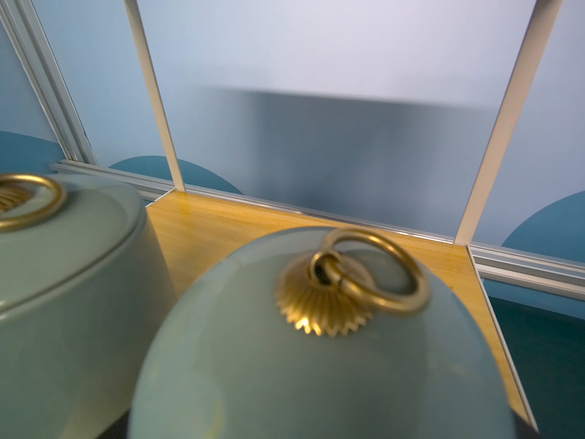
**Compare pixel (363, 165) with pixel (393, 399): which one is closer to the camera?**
pixel (393, 399)

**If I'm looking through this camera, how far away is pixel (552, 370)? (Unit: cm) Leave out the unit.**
27.5

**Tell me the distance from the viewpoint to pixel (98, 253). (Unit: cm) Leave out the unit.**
8.8

